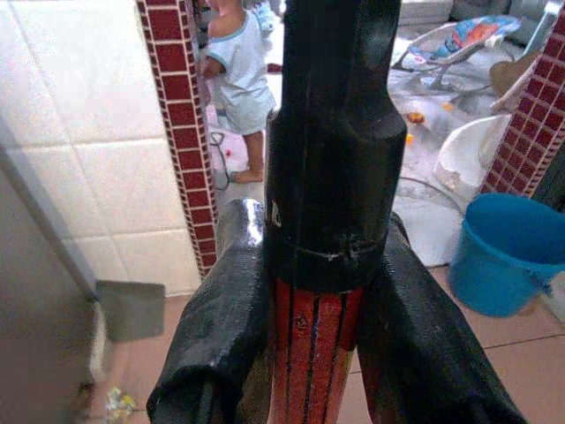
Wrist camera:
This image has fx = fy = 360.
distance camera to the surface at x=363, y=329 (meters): 0.072
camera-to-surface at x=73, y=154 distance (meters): 0.677
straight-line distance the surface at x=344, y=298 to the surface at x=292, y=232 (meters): 0.017
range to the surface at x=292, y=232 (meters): 0.062
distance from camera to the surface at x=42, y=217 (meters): 0.705
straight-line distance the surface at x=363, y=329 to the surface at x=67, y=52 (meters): 0.671
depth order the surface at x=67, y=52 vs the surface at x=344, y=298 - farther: surface at x=67, y=52
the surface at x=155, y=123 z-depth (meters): 0.654
